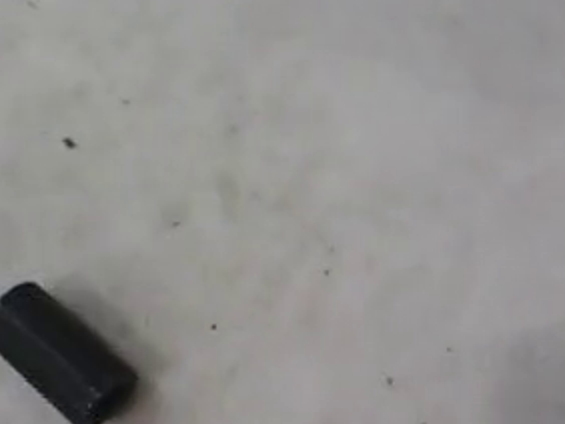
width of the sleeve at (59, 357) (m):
0.019
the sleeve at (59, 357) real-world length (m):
0.039
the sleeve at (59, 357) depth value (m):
0.227
